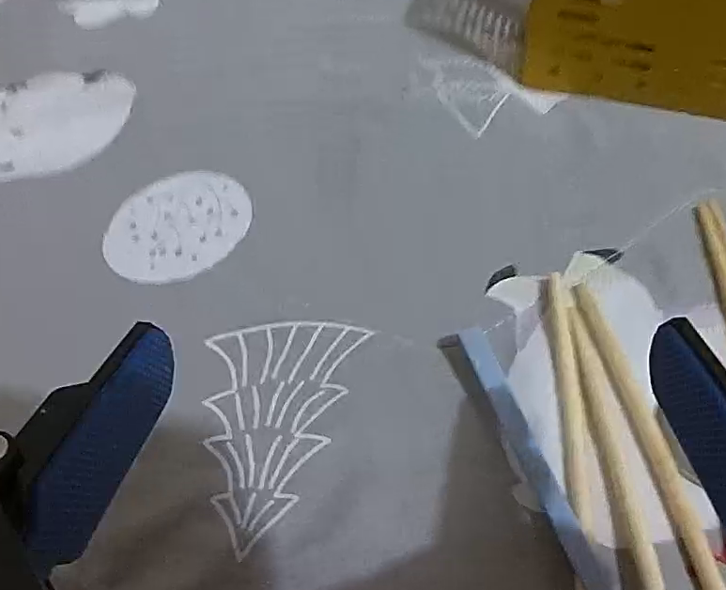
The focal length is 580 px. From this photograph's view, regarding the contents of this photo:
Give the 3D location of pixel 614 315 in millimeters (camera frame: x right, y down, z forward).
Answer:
(86, 10, 187)

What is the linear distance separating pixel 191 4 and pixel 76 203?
0.602 feet

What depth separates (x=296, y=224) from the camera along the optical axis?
21.9 centimetres

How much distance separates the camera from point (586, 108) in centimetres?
25.3

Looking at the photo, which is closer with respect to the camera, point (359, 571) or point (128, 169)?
point (359, 571)

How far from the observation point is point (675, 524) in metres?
0.141

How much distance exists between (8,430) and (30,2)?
0.352 m

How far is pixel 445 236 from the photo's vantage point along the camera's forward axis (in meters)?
0.213

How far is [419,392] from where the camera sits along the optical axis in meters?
0.176

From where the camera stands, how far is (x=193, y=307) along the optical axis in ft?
0.646

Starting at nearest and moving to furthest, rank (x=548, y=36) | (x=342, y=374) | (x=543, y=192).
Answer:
1. (x=342, y=374)
2. (x=543, y=192)
3. (x=548, y=36)

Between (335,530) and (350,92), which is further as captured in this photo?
(350,92)

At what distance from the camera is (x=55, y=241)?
0.708 feet

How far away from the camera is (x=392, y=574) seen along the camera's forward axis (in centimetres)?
14.3

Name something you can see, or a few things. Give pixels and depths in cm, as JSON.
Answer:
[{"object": "light blue spoon", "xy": [559, 507], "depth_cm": 14.6}]

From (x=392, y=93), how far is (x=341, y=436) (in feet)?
0.556

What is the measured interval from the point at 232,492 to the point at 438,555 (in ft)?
0.193

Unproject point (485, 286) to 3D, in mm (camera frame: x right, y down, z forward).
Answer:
(42, -3, 199)
